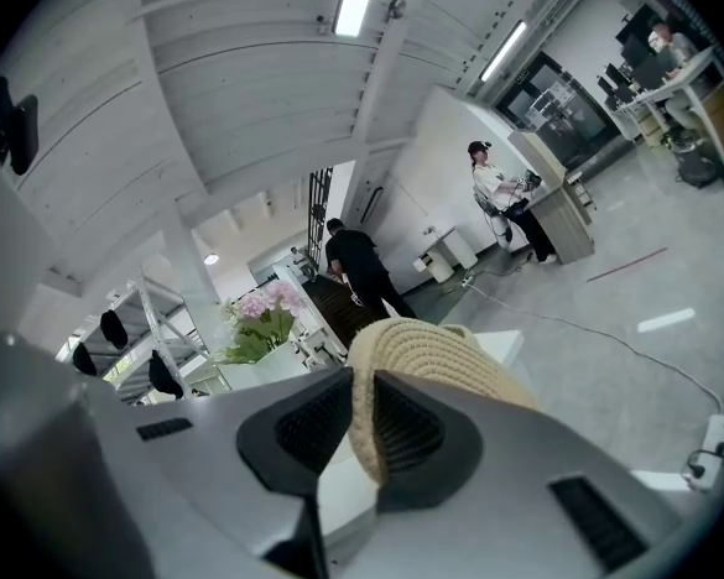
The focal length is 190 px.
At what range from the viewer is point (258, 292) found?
0.935ft

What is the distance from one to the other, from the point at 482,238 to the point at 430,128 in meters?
2.003

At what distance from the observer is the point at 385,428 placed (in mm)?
96

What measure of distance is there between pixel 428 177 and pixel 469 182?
2.432 feet

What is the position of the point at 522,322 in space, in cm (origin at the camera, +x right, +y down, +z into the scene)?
(136.2, 29.4, 127.9)

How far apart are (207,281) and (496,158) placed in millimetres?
3657

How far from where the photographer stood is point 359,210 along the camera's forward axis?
4.239 meters

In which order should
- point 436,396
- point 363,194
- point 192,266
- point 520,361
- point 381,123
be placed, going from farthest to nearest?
1. point 363,194
2. point 381,123
3. point 192,266
4. point 520,361
5. point 436,396

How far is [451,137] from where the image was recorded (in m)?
2.125

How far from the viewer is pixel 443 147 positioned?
2311 millimetres

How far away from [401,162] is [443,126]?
1060mm

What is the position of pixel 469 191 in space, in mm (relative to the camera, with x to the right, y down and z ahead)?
(1693, -1536, 2456)

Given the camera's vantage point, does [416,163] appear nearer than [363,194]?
Yes

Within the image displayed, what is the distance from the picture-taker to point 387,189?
11.936 ft

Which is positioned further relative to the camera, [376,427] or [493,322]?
[493,322]

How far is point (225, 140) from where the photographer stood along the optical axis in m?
1.202

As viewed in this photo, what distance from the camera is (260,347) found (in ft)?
0.946
